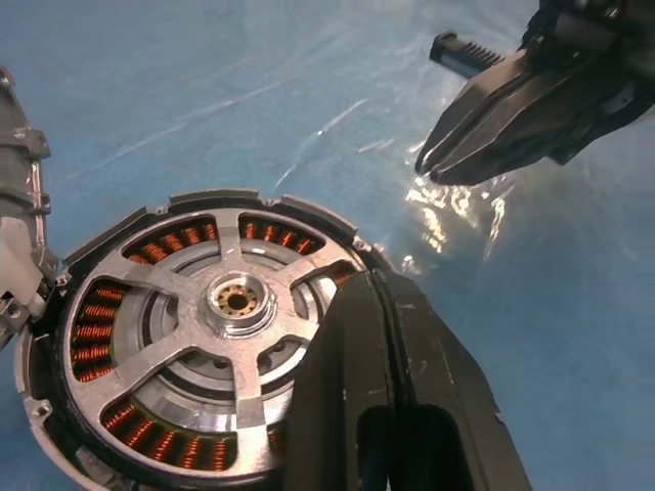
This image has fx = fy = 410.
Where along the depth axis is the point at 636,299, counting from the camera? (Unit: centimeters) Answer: roughly 17.7 cm
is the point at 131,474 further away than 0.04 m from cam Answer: yes
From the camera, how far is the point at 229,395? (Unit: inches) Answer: roughly 3.6 in
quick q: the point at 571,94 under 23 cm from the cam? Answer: yes
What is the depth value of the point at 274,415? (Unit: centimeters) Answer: roughly 8.9 cm
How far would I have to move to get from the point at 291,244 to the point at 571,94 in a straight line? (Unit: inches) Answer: roughly 4.0 in
